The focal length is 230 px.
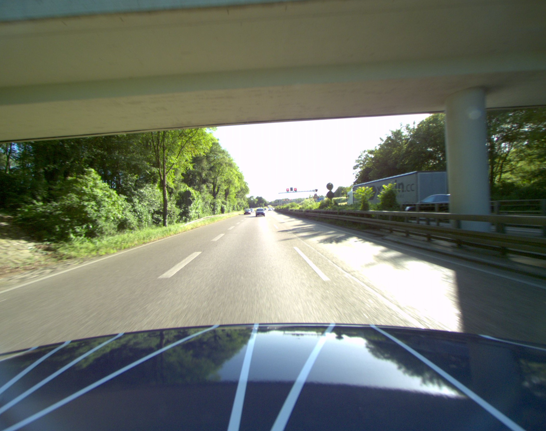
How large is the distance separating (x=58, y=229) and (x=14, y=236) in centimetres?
152

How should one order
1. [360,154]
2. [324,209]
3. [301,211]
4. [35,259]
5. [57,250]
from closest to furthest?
1. [35,259]
2. [57,250]
3. [324,209]
4. [301,211]
5. [360,154]

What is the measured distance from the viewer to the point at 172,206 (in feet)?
72.5

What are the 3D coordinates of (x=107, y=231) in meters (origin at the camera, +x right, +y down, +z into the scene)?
(-9.69, 0.94, 12.47)

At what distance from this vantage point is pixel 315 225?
1895 cm

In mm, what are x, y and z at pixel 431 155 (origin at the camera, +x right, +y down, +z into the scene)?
(22490, -8626, 33973)

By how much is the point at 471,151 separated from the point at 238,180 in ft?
192

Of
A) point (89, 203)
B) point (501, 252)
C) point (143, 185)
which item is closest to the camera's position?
point (501, 252)

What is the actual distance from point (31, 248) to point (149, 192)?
10289mm

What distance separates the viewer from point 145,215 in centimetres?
1681

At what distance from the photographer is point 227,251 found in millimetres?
8784

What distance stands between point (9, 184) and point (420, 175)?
95.9 feet

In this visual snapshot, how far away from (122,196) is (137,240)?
5.91 m

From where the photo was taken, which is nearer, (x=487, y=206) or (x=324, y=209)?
(x=487, y=206)

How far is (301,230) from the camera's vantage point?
1600 centimetres

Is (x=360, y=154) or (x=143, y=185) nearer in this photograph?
(x=143, y=185)

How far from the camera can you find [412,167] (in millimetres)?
34549

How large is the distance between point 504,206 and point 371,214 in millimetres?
5165

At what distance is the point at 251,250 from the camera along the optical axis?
8.98 meters

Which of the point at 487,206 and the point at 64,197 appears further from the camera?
the point at 64,197

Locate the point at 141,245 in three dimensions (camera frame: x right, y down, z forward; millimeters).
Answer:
(-6498, 1484, 10611)

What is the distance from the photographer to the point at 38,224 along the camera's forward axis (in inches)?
428

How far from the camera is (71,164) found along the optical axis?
13.6m
